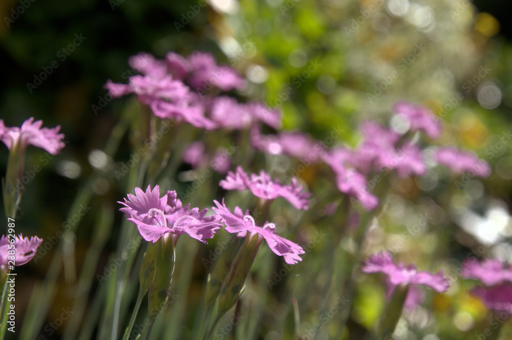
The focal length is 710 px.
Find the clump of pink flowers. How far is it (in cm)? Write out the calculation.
Pixel: (167, 216)
Opposite edges: (119, 202), (218, 229)
Size in pixels = √((218 − 119)² + (229 − 202)²) = 103 px
Physical size ≈ 2.6 cm
Depth = focal length × physical size ÷ size in pixels = 710 × 2.6 ÷ 103 = 17.9 cm
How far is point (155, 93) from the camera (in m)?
0.227
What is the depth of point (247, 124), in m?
0.272
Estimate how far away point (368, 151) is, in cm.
26.1
